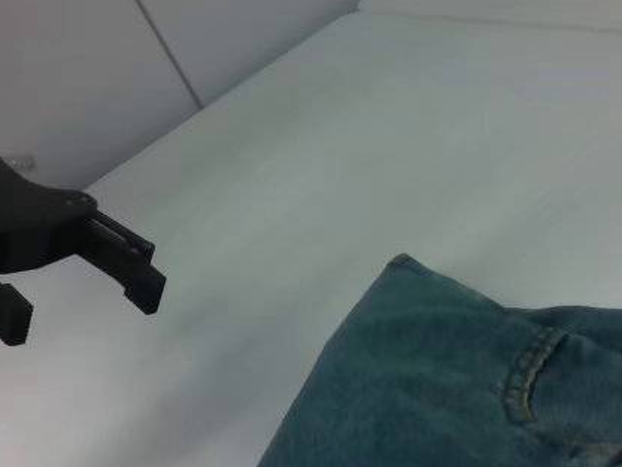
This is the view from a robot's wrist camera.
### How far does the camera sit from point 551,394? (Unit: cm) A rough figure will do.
approximately 38 cm

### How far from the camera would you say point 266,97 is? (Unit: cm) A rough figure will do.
approximately 91 cm

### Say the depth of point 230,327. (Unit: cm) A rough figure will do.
approximately 58 cm

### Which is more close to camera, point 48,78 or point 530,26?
point 530,26

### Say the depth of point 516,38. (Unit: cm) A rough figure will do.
approximately 73 cm

